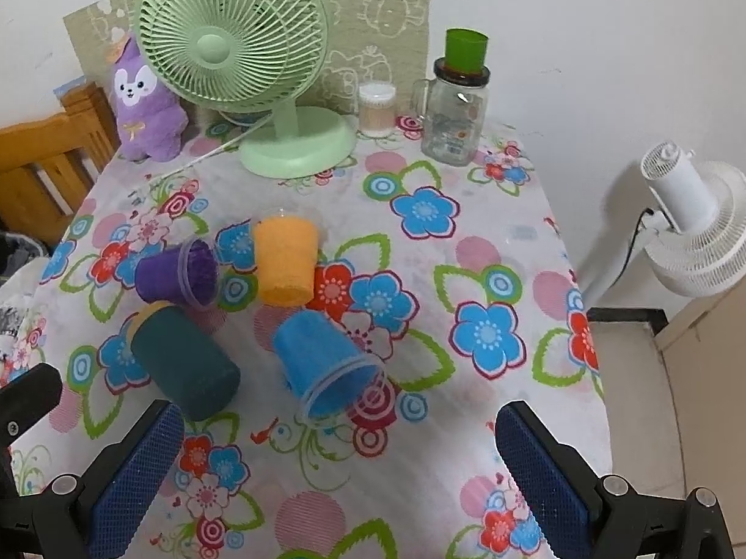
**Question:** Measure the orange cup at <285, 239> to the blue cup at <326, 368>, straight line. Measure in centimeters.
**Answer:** My estimate is 13.9 centimeters.

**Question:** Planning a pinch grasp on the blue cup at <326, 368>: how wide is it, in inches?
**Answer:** Something like 2.4 inches.

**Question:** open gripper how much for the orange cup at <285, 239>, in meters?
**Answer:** Looks like 0.059 meters.

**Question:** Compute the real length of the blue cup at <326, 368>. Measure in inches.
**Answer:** Roughly 3.5 inches.

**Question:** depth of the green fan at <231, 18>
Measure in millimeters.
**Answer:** 270 millimeters, roughly.

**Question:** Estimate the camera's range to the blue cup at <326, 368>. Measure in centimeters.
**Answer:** 26.9 centimeters or so.

